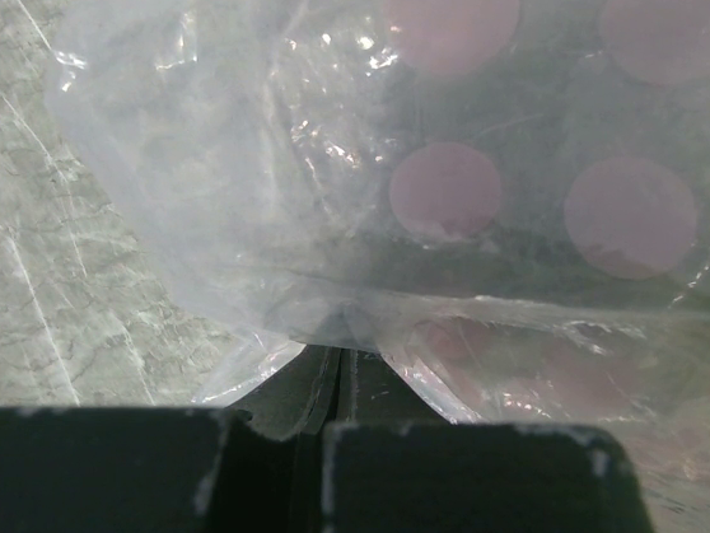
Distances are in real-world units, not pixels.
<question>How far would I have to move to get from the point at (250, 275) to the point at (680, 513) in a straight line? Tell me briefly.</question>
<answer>Straight line: 17.3 cm.</answer>
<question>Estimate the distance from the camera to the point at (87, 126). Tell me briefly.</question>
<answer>Looks like 13.2 cm.</answer>
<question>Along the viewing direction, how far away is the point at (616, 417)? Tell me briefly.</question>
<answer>15.7 cm from the camera.</answer>
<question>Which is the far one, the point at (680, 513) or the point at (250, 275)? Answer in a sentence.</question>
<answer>The point at (680, 513) is the farther one.</answer>
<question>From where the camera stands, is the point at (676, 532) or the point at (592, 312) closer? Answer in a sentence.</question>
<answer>The nearer one is the point at (592, 312).</answer>
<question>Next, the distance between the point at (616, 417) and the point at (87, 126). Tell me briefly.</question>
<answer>Roughly 17.8 cm in a straight line.</answer>
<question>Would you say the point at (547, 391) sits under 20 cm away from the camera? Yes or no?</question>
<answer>yes</answer>
